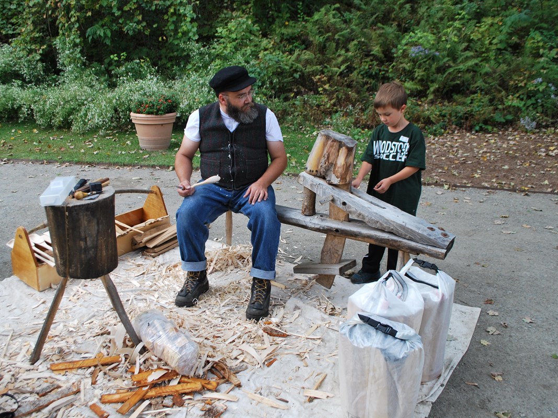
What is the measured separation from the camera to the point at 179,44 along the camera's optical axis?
1161cm

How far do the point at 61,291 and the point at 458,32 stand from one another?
1088cm

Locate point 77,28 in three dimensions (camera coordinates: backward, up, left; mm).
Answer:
(-11297, 4413, 4945)

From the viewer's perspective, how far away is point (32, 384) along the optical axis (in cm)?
259

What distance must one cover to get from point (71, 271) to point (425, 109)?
333 inches

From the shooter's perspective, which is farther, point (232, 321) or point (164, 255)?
point (164, 255)

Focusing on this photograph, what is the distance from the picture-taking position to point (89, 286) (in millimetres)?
3682

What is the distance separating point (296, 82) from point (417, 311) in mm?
9455

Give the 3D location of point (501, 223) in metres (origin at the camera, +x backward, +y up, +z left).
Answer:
(-5.20, -0.17, -2.51)

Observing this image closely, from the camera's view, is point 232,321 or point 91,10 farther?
point 91,10

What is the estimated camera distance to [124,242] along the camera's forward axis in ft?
13.7

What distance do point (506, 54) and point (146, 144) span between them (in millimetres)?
8090

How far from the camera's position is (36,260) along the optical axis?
3.58 metres

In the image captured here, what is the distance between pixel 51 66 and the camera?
12.2 meters

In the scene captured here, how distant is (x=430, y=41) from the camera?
1034 centimetres

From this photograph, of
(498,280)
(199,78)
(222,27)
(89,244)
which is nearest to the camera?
(89,244)

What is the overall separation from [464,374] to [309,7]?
41.3ft

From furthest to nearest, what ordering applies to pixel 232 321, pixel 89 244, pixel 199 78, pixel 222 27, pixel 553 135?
pixel 222 27, pixel 199 78, pixel 553 135, pixel 232 321, pixel 89 244

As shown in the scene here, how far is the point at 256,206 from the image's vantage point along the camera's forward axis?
10.9ft

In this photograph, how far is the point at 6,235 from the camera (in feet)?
15.5

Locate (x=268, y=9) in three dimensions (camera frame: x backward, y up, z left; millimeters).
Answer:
(-13227, 5722, 315)

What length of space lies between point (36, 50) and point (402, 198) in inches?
455

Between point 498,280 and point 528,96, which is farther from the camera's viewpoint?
point 528,96
